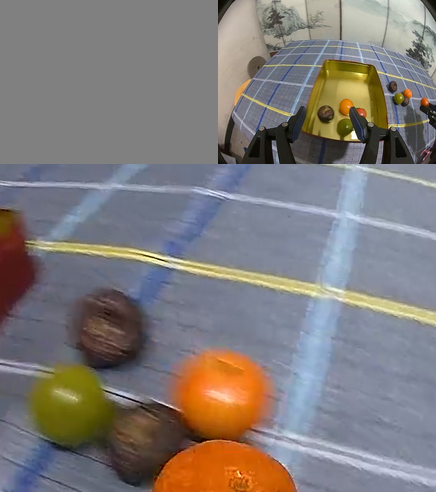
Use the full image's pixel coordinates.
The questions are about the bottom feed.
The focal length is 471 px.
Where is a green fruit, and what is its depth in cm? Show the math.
Position in the image: (68, 406)
Edges: (49, 373), (91, 443)
Size in pixels = √((91 - 49)² + (443 - 373)²) = 82 px
Physical size ≈ 3.5 cm
Depth = focal length × physical size / size in pixels = 471 × 3.5 / 82 = 20.1 cm
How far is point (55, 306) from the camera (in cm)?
27.3
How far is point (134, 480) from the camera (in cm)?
19.0
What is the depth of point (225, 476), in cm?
10.5
